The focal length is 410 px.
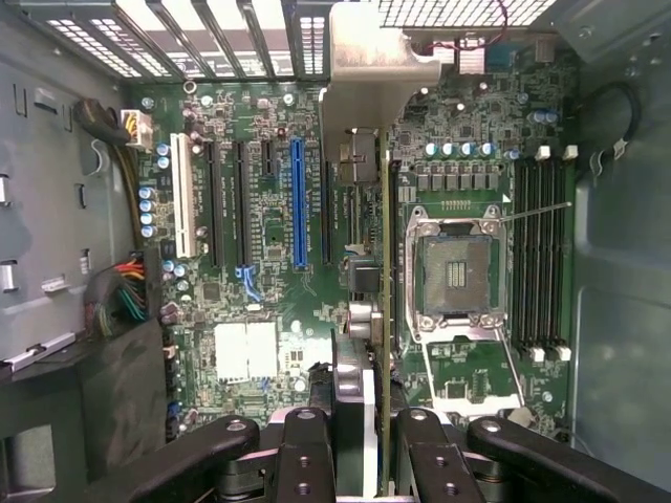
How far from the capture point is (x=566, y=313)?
314mm

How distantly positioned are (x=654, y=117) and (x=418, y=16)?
14.8 cm

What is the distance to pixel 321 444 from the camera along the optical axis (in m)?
0.092

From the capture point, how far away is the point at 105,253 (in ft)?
0.865

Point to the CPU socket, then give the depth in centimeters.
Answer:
(456, 276), 30.9 centimeters

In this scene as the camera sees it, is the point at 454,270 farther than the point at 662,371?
Yes

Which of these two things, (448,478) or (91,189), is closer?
(448,478)

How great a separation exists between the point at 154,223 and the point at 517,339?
284 millimetres

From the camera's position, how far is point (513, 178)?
30.5cm

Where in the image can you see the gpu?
(384, 314)

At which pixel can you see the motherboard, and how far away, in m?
(262,346), 0.306 m

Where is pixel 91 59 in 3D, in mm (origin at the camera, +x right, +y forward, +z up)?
(-144, 242, 117)

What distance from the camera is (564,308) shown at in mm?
314

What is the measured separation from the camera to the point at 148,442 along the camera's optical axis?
0.261 meters

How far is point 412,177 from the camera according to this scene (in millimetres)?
302

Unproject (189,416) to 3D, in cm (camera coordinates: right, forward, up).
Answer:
(-11.0, 31.2, -12.2)

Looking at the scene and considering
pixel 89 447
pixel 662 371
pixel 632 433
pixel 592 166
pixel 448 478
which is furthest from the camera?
pixel 592 166

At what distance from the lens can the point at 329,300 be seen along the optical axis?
0.309 metres

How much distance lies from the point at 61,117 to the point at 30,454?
0.557ft

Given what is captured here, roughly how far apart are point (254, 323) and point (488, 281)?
0.583ft
